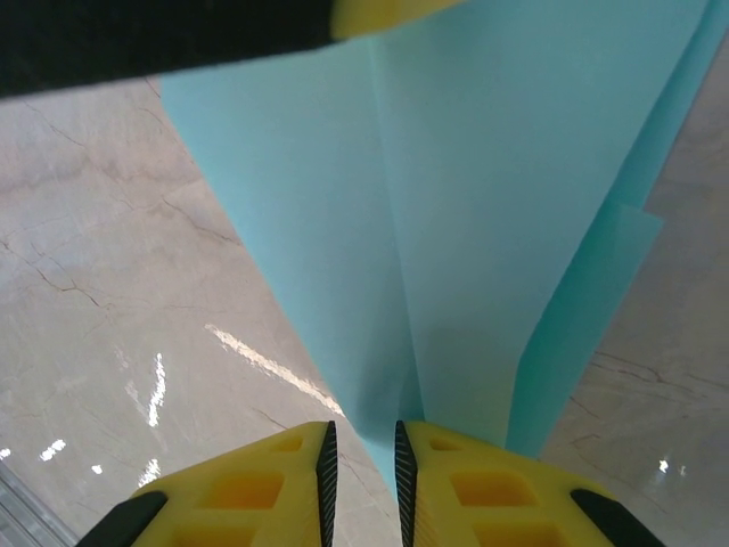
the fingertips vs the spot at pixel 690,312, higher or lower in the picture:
lower
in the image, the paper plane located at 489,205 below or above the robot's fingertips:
above
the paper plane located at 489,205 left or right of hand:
right
